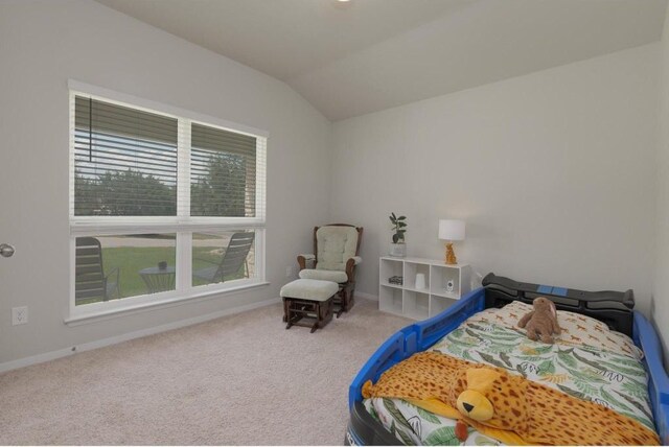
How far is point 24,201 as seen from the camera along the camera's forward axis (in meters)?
2.28

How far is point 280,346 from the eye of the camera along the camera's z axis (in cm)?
270

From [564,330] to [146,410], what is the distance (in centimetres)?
266

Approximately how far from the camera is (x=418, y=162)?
3.84m

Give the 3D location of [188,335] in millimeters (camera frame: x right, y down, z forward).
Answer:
(-1318, 1016, 2898)

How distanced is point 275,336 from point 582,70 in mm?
3572

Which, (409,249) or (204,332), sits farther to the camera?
(409,249)

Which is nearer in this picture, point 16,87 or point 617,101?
point 16,87

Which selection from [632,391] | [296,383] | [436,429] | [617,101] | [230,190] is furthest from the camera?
[230,190]

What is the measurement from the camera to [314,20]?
277cm

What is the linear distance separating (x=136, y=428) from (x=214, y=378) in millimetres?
556

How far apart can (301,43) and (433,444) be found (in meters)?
3.29

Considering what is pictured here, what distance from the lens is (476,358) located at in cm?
182

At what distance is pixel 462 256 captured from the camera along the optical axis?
138 inches

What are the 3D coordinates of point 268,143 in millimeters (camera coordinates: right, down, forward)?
(-800, -964, 3865)

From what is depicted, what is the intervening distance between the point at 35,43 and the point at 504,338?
3.86 meters

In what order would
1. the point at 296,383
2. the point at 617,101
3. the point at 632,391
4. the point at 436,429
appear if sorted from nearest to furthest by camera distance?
the point at 436,429 → the point at 632,391 → the point at 296,383 → the point at 617,101

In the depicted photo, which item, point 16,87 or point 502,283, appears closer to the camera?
point 16,87

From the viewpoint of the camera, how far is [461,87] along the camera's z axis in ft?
11.2

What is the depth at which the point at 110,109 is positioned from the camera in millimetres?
2701

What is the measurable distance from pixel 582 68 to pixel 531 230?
4.79 feet

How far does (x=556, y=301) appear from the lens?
8.75ft

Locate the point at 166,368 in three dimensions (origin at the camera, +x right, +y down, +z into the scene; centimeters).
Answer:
(-120, 103, 229)
